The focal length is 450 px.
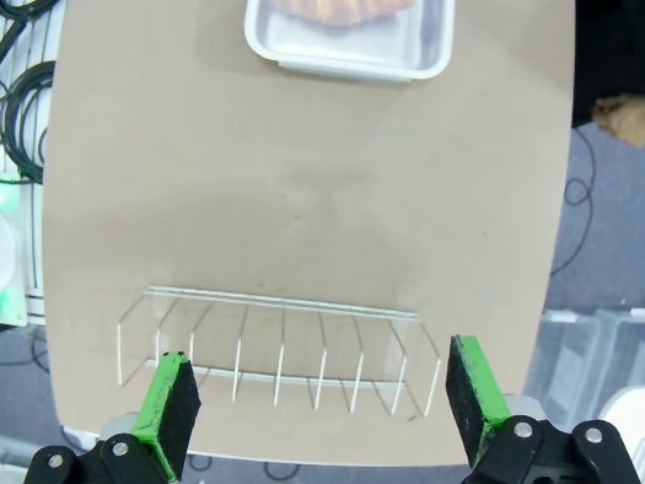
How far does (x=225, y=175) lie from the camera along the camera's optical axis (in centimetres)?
44.7

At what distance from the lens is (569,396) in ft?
4.613

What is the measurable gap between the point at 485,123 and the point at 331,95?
0.560 ft

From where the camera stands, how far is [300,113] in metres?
0.441

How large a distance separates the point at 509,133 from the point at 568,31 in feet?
0.534

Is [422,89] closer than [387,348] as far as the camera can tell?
Yes

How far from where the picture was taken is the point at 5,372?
1.377 metres

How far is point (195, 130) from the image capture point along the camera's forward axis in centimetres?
43.8

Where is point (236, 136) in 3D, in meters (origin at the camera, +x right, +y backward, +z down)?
(-0.088, -0.441, -0.107)

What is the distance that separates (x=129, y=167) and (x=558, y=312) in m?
1.464

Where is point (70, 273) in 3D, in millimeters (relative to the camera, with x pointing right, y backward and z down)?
(-286, -452, 33)

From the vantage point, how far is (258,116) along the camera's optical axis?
0.439 metres

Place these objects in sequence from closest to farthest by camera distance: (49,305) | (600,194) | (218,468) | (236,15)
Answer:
(236,15)
(49,305)
(600,194)
(218,468)

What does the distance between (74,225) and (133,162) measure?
3.92 inches

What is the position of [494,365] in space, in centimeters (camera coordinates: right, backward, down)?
(20.8, -49.9, 14.9)

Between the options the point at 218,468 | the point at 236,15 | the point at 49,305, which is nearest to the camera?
the point at 236,15

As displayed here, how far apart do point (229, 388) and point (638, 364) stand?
1751mm

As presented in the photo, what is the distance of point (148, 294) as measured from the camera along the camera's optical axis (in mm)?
459

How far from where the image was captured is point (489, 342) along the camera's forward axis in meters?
0.495

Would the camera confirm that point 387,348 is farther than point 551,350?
No

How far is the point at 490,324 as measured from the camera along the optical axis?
491mm

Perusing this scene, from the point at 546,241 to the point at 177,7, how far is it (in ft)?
1.604

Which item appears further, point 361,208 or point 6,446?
point 6,446
